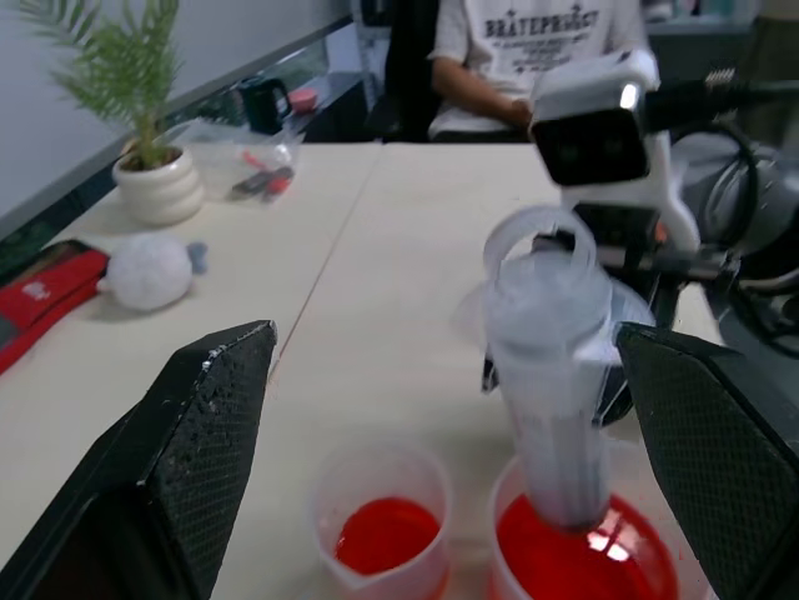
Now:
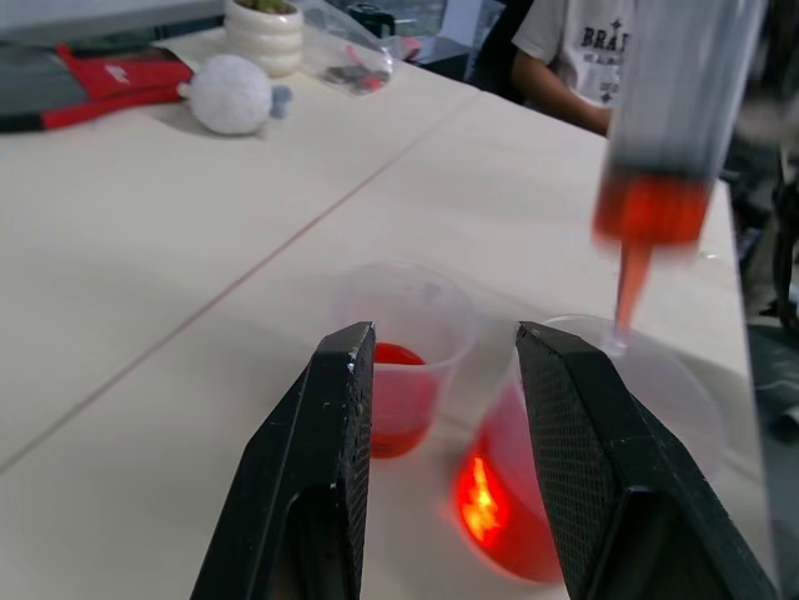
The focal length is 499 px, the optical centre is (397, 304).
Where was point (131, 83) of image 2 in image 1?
[52, 294]
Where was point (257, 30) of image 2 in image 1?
[153, 188]
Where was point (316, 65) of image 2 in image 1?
[220, 188]
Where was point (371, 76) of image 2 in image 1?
[275, 178]
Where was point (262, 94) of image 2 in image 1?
[178, 259]
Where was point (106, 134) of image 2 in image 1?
[47, 359]
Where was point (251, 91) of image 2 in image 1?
[167, 262]
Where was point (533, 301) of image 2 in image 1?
hidden
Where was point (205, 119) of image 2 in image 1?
[134, 303]
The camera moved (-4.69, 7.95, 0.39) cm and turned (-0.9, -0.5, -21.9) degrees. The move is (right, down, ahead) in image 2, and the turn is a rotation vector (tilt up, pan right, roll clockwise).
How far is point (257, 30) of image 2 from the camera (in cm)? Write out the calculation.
Same point in image 1: (153, 188)
Lens distortion: small
Without the rotation = (153, 188) rotated by (0.9, 0.5, 21.9) degrees = (219, 98)
Parallax in y = 98 - 30 = 68 px
Pixels from centre = 98 - 304 = -206 px
Depth = (focal length * move down - pixels from centre * move ahead) / parallax = (499 * 7.95 - (-206) * 0.39) / 68 = (3967.05 - (-80.34)) / 68 = 4047.39 / 68 = 59.5 cm
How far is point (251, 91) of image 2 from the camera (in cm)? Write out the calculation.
Same point in image 1: (167, 262)
Lens distortion: small
Without the rotation = (167, 262) rotated by (0.9, 0.5, 21.9) degrees = (205, 173)
Parallax in y = 173 - 91 = 82 px
Pixels from centre = 173 - 304 = -131 px
Depth = (focal length * move down - pixels from centre * move ahead) / parallax = (499 * 7.95 - (-131) * 0.39) / 82 = (3967.05 - (-51.09)) / 82 = 4018.14 / 82 = 49.0 cm
